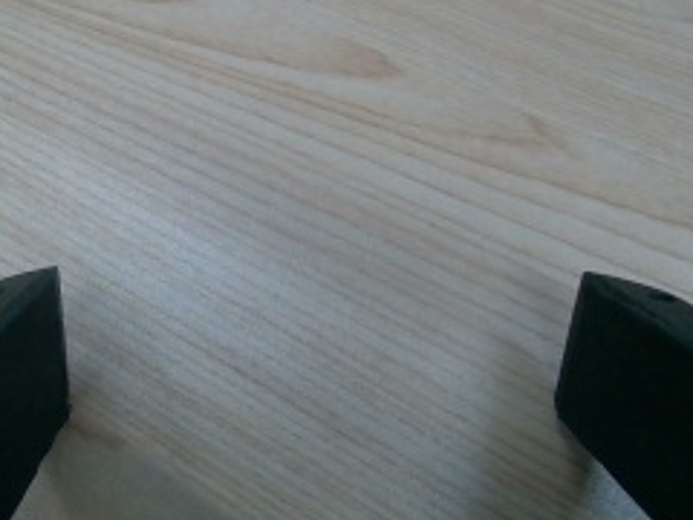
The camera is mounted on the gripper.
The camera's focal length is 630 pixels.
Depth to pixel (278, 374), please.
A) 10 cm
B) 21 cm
A
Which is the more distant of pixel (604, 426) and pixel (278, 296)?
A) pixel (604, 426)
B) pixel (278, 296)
B
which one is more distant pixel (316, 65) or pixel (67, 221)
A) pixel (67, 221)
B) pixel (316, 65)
B
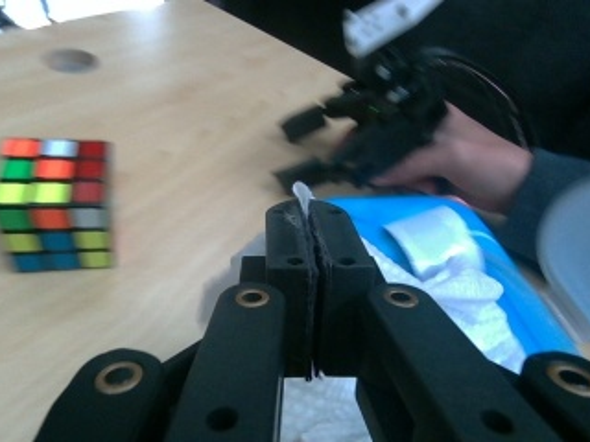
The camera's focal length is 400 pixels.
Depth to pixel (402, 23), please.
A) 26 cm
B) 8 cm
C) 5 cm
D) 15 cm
A
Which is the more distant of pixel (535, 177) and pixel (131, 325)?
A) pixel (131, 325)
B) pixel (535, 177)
B
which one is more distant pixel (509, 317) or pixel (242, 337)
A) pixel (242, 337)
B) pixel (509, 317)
B
